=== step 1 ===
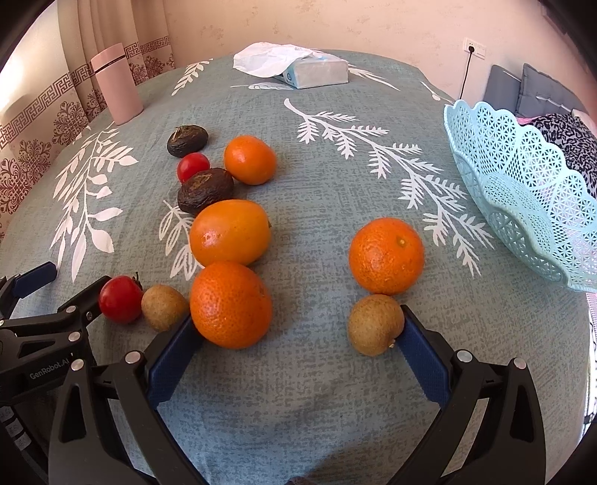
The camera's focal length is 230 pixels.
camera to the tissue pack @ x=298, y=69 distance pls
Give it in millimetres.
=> 247 millimeters
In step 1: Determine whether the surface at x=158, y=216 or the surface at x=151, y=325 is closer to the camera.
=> The surface at x=151, y=325
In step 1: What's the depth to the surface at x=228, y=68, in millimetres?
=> 349 millimeters
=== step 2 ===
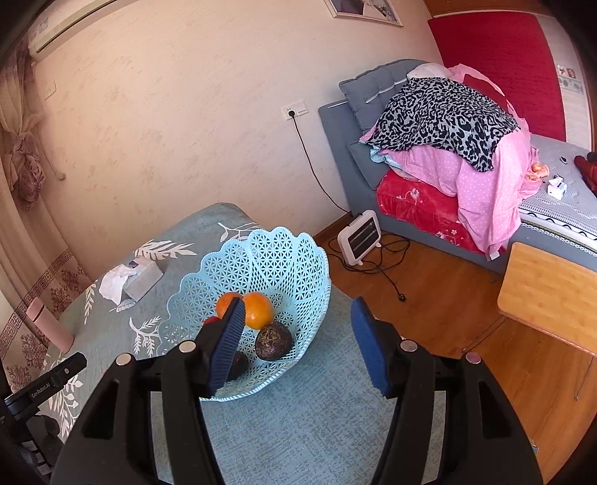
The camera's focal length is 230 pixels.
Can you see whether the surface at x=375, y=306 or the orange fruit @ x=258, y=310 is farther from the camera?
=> The surface at x=375, y=306
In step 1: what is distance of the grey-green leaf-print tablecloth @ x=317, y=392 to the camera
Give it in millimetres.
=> 87 millimeters
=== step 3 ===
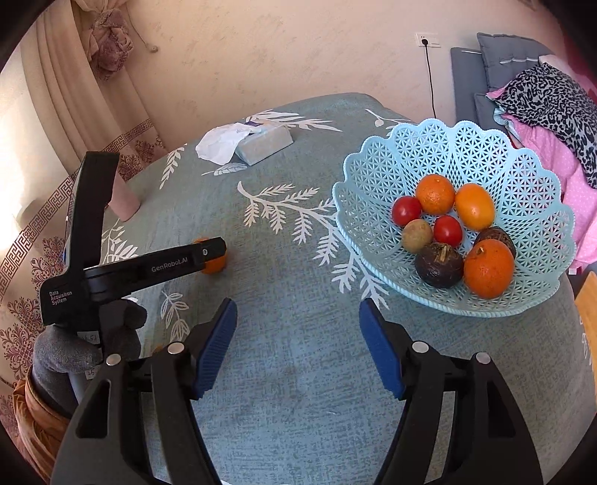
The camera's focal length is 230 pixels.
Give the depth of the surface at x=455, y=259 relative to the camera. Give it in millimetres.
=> 129 millimeters
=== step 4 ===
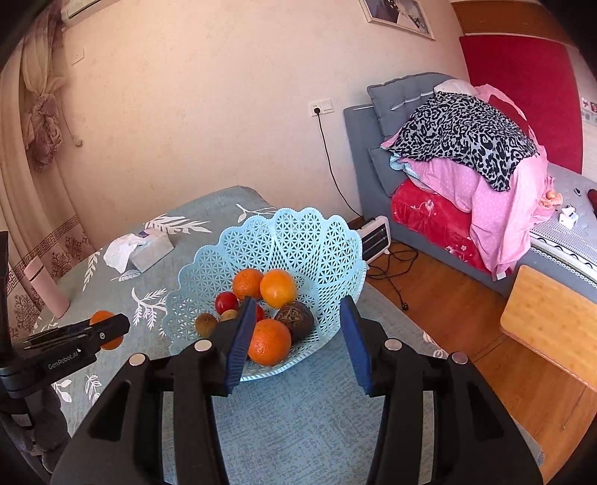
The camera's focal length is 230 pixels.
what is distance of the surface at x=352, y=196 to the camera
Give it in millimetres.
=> 1594 millimeters
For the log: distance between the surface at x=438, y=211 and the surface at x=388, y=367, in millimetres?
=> 1228 millimeters
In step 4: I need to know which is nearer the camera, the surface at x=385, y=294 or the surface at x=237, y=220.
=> The surface at x=237, y=220
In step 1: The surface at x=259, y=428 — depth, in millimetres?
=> 76 millimeters
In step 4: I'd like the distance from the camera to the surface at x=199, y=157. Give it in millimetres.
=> 1057 millimeters
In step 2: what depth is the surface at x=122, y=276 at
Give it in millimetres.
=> 373 millimeters
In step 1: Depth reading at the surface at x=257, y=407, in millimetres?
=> 82 millimeters
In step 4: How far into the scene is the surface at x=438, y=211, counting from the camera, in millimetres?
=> 1037 millimeters
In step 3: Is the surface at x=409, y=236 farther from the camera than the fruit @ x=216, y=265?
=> No
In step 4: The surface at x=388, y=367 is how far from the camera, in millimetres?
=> 68 millimeters
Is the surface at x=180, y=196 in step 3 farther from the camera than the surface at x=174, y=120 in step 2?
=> No
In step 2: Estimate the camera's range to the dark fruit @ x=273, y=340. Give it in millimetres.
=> 201 millimeters
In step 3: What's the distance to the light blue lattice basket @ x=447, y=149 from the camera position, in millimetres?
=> 197 millimeters
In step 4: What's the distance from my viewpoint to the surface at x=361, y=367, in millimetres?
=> 74 millimeters
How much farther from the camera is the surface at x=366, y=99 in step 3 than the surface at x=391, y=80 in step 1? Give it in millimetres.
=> 124 millimeters
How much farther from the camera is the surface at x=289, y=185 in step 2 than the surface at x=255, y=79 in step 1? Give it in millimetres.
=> 1087 millimeters
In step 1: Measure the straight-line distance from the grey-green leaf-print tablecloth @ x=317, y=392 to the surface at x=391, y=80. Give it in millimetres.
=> 462 millimeters
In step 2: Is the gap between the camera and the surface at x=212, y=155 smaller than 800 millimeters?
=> No
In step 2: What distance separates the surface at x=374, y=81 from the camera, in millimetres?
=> 1178 millimeters
